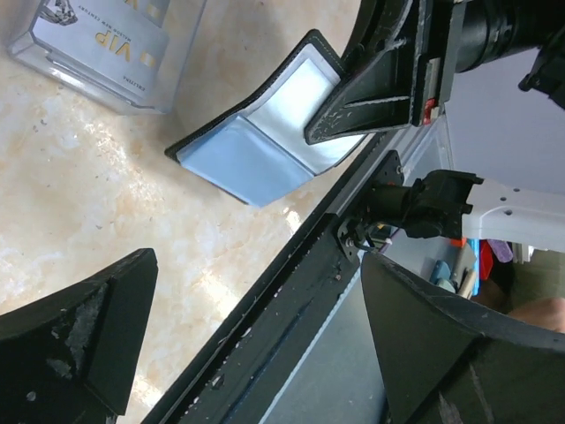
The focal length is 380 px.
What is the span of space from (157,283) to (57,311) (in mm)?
277

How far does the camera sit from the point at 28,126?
250mm

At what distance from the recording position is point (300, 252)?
0.506m

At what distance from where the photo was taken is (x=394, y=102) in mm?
295

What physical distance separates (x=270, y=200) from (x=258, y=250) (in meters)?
0.118

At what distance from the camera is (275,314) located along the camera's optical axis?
481 millimetres

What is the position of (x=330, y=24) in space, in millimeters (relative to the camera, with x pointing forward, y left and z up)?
(482, -60, 236)

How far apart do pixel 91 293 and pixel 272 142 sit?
0.210 m

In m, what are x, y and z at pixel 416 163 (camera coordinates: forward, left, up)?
(0.720, -0.245, 0.089)

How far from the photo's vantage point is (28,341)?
0.065m

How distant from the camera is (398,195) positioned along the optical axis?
558 mm

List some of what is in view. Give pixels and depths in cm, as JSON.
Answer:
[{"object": "card holder", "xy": [265, 136], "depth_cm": 28.2}, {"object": "grey card printed VIP", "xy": [101, 40], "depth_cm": 25.1}]

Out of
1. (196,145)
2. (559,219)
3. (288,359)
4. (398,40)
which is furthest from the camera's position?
(288,359)

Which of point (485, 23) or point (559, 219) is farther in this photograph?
point (559, 219)

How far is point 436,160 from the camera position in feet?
2.590

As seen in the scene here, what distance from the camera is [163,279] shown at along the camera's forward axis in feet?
1.152

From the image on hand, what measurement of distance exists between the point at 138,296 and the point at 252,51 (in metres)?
0.332

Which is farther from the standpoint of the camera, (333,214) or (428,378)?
(333,214)
